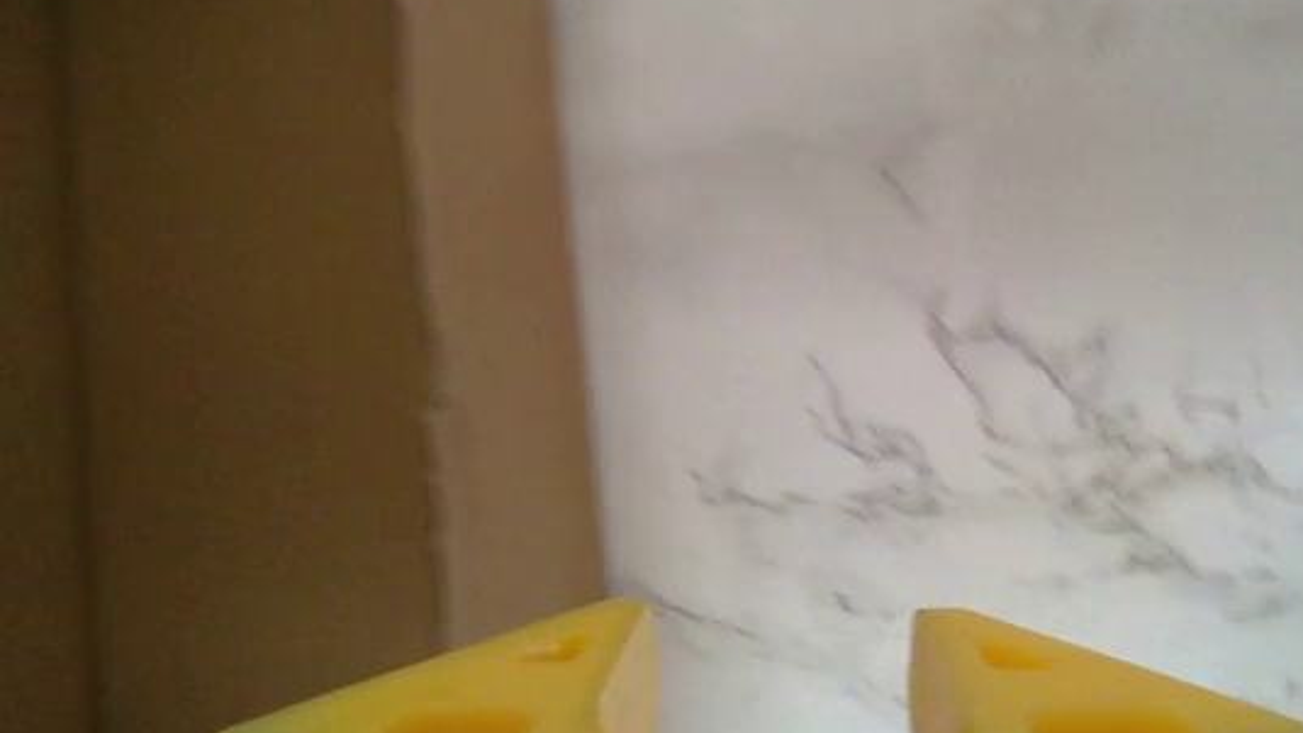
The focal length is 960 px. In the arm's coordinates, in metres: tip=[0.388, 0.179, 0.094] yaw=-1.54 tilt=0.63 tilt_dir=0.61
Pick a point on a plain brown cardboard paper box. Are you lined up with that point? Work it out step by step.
Plain brown cardboard paper box: pixel (295, 449)
Spot straight below the gripper: (957, 525)
Error right in the image ≈ -0.153 m
Error up in the image ≈ 0.008 m
Image right, in the arm's axes = (cos(yaw), sin(yaw)) = (cos(-1.54), sin(-1.54)) = (0.031, -1.000)
Image up, in the arm's axes = (-sin(yaw), cos(yaw)) = (1.000, 0.031)
Move = error right * image right + error up * image up = -0.153 * (0.031, -1.000) + 0.008 * (1.000, 0.031) = (0.003, 0.153) m
Target = tip + move = (0.388, 0.179) + (0.003, 0.153) = (0.391, 0.332) m
Distance to move = sqrt(0.003^2 + 0.153^2) = 0.153 m
Lined up (within 0.02 m)? 0.153 >= 0.02, so no
